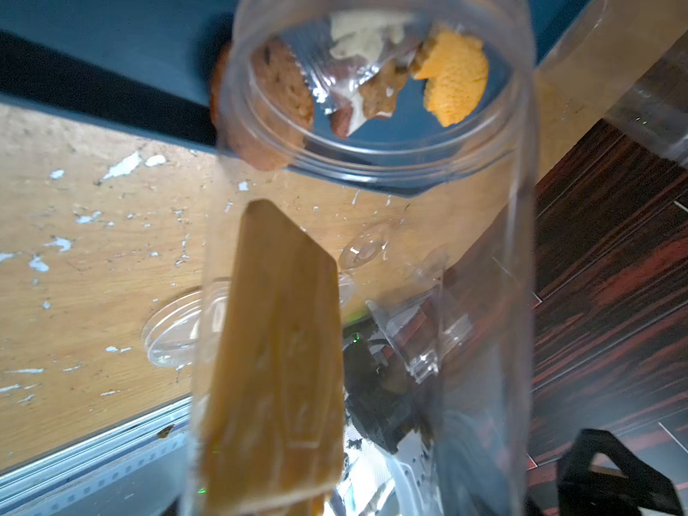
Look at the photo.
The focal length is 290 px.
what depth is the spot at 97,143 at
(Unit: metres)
0.098

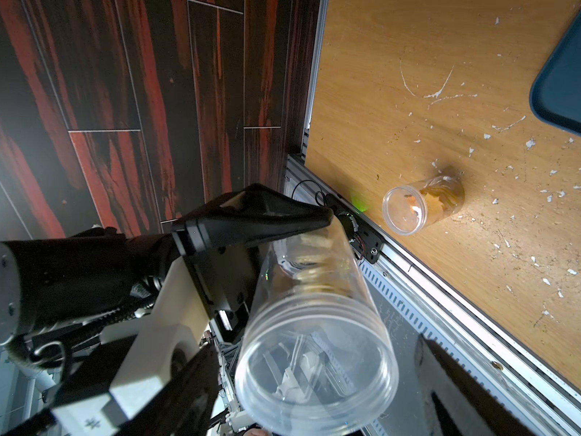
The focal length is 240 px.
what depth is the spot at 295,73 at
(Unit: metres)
0.642

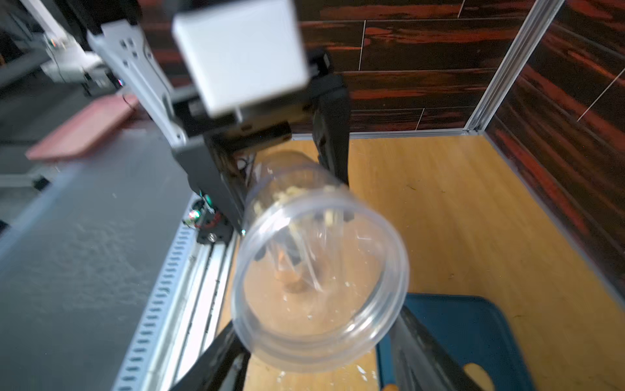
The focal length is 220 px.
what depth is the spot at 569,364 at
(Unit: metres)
0.331

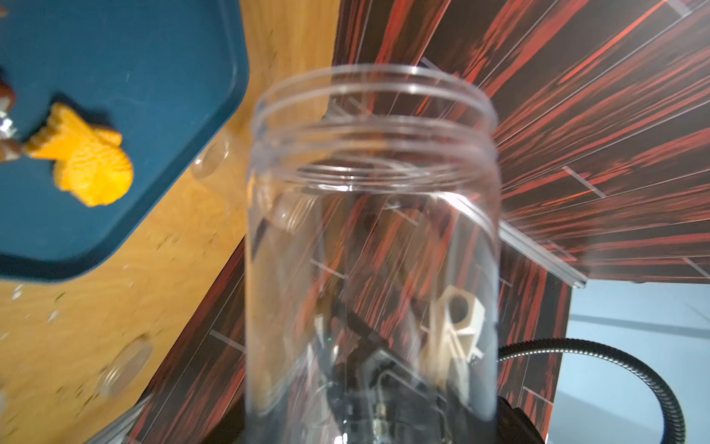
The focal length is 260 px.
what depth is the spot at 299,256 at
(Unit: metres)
0.072

